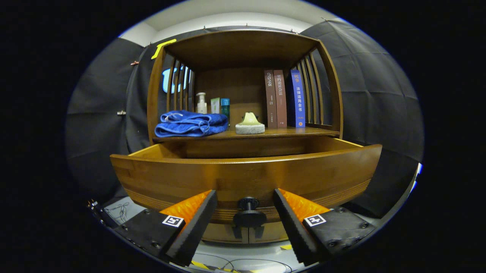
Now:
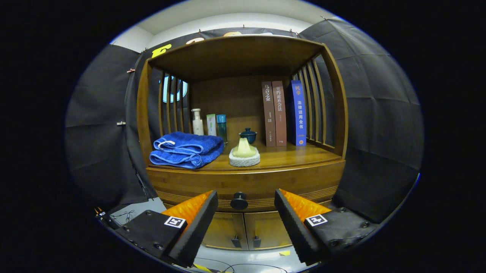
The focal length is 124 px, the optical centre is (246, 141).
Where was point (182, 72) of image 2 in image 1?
[191, 60]
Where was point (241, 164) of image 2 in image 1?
[248, 131]
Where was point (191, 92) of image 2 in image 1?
[197, 81]
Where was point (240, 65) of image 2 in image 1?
[245, 56]
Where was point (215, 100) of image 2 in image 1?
[219, 88]
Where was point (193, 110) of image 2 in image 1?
[199, 94]
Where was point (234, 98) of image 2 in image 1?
[237, 86]
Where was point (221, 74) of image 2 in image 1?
[226, 64]
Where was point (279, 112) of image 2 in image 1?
[279, 96]
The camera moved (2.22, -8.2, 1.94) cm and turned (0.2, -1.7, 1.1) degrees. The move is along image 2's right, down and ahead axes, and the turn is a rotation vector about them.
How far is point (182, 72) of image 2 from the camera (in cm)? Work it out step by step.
Same point in image 1: (191, 60)
Lens distortion: too large to triangulate
Depth ≈ 38.7 cm
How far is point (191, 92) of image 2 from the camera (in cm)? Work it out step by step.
Same point in image 1: (197, 81)
Lens distortion: too large to triangulate
Depth ≈ 55.7 cm
